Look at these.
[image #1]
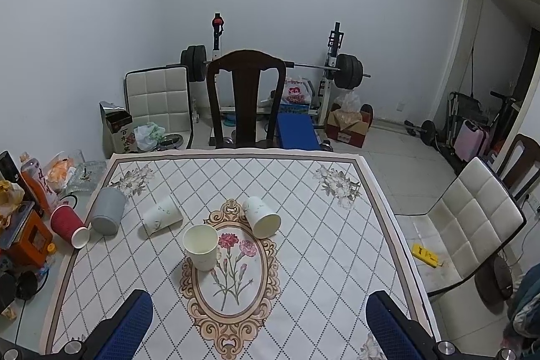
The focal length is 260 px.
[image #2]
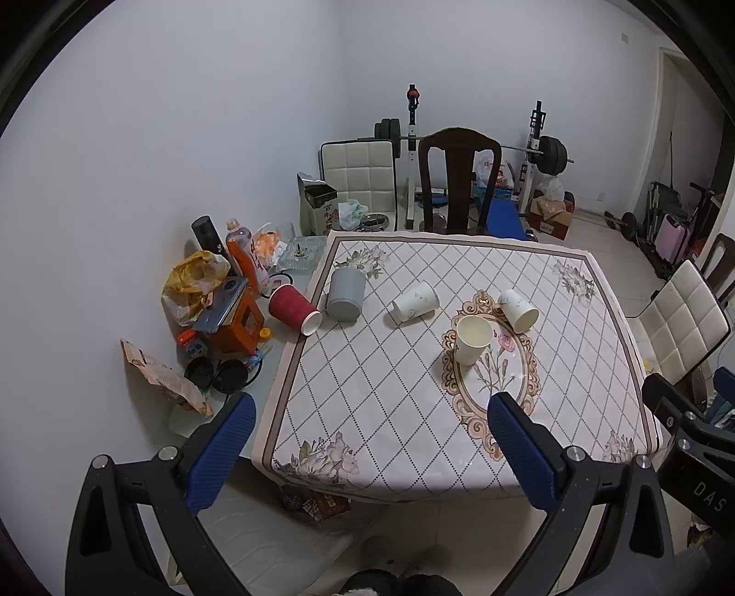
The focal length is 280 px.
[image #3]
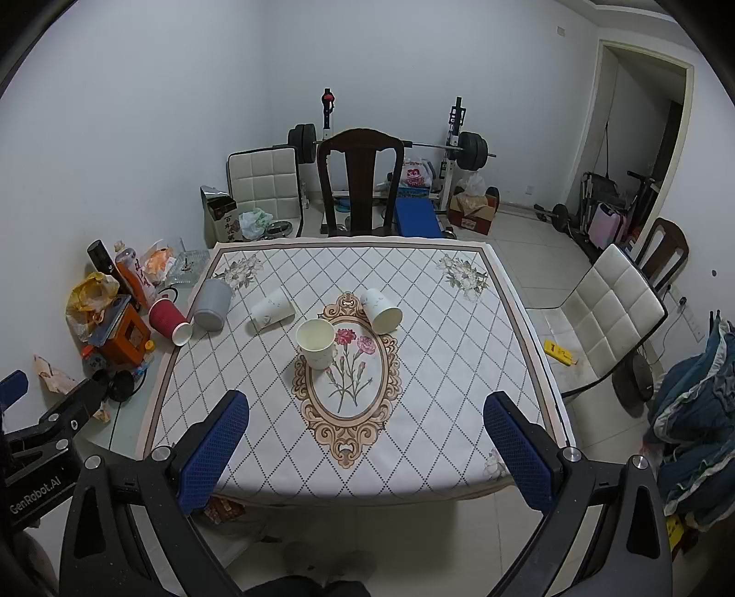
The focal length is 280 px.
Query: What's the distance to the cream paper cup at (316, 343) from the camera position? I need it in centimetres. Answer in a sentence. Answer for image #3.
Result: The cream paper cup at (316, 343) sits 51.6cm from the camera.
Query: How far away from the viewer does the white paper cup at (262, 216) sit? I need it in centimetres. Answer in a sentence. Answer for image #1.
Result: The range from the camera to the white paper cup at (262, 216) is 57.7cm.
